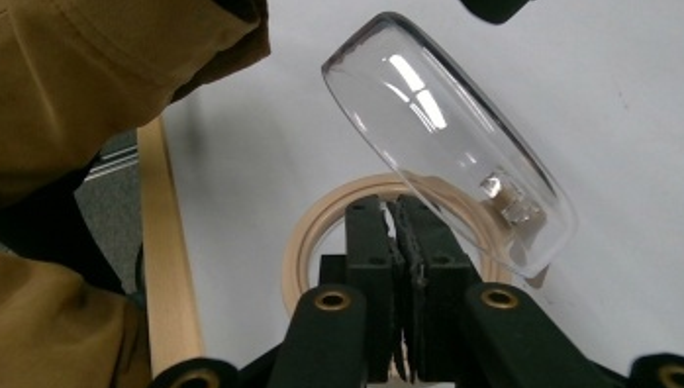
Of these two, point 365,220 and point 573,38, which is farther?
point 573,38

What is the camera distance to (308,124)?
32.7 cm

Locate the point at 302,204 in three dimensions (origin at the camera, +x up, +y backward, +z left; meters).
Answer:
(-0.007, -0.281, 0.026)

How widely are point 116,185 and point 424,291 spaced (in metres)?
1.32

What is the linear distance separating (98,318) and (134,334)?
0.88 inches

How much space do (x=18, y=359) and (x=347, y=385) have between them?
0.23 m

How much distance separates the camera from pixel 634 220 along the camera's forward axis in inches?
9.45

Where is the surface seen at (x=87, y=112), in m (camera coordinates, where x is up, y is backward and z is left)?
(0.044, -0.233, 0.138)

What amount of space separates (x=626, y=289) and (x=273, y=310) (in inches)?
7.43

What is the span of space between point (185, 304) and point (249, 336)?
1.84 inches

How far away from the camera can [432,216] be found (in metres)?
0.09

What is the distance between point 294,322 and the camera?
0.06m

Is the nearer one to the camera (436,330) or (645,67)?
(436,330)

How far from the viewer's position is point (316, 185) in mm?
289

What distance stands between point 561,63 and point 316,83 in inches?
7.69

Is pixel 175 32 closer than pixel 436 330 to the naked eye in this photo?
No

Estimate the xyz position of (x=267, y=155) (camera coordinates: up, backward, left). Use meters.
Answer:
(0.028, -0.313, 0.054)

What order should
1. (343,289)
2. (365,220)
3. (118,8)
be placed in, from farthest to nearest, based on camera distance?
(118,8) > (365,220) > (343,289)

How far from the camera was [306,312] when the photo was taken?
65 millimetres

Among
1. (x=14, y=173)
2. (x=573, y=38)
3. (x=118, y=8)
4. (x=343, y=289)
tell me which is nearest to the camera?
(x=343, y=289)

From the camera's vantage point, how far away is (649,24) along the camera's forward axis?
34.4cm

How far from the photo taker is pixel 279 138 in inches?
12.70

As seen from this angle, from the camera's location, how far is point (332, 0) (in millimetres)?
433
